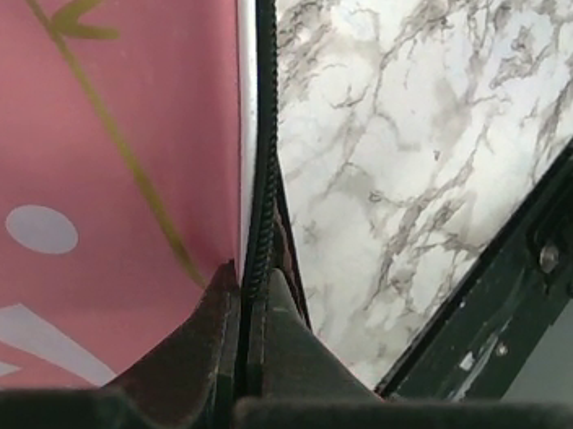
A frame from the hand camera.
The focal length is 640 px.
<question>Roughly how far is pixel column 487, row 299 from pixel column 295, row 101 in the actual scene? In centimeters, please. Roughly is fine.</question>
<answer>about 28 centimeters</answer>
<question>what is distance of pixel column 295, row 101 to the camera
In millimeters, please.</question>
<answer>about 383 millimeters</answer>
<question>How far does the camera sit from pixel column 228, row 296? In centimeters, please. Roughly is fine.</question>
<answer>about 12 centimeters</answer>
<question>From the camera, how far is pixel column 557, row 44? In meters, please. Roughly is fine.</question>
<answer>about 0.55 meters</answer>
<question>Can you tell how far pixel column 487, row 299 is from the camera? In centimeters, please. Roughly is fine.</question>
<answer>about 55 centimeters</answer>
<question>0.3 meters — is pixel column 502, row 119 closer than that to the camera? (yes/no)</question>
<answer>no</answer>
